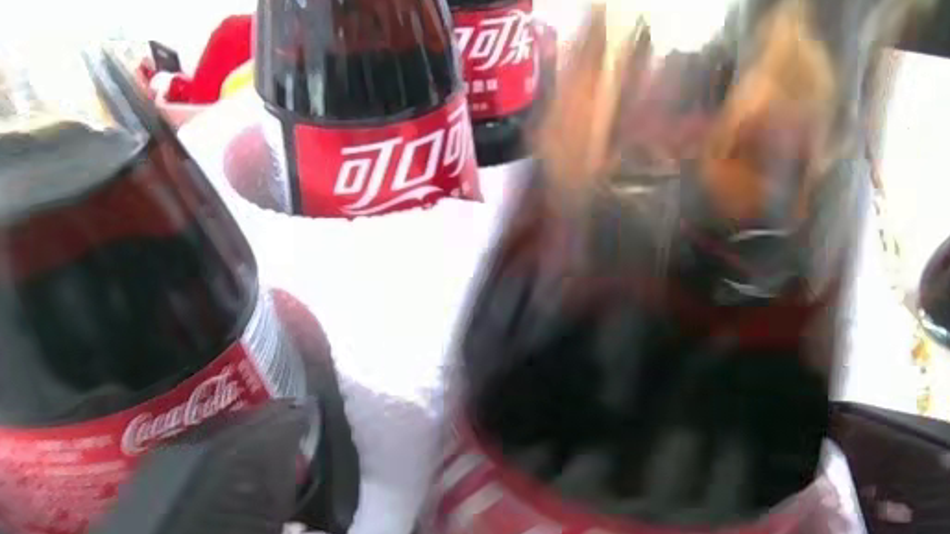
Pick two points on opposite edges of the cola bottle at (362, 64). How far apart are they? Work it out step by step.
True size ≈ 4.6 cm
Edge pixels: (255, 81), (452, 50)
Size in the image = √((452 - 255)² + (81 - 50)²) = 199 px
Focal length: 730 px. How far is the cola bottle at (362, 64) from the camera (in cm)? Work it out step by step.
Distance from the camera = focal length × true size / size in the image = 730 × 4.6 / 199 = 16.9 cm
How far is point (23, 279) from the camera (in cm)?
9.2
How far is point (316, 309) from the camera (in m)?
0.150
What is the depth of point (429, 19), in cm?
16.7
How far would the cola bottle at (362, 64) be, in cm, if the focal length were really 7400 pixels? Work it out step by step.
Distance from the camera = focal length × true size / size in the image = 7400 × 4.6 / 199 = 171.1 cm
